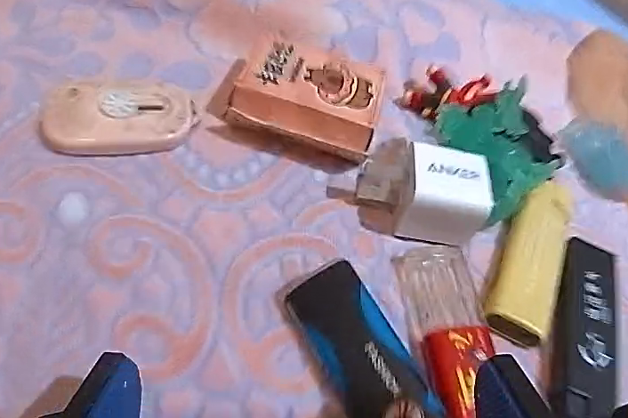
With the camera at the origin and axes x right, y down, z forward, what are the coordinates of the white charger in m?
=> (0.039, -0.009, 0.172)
